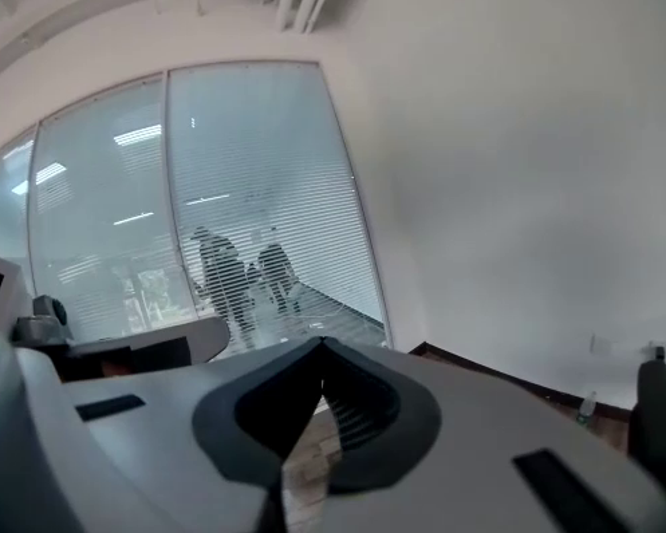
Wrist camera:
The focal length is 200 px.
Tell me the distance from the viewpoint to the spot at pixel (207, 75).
0.800 meters
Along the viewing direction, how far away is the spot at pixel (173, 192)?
0.829 meters
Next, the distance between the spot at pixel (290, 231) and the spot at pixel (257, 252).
0.207 meters
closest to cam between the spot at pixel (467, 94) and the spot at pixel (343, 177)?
The spot at pixel (467, 94)
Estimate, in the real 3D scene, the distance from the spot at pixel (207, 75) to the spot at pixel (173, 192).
0.817 meters
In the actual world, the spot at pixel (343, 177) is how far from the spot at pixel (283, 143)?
0.416 meters
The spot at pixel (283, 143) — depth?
1.016 meters
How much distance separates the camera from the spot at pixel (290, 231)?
1.068 meters
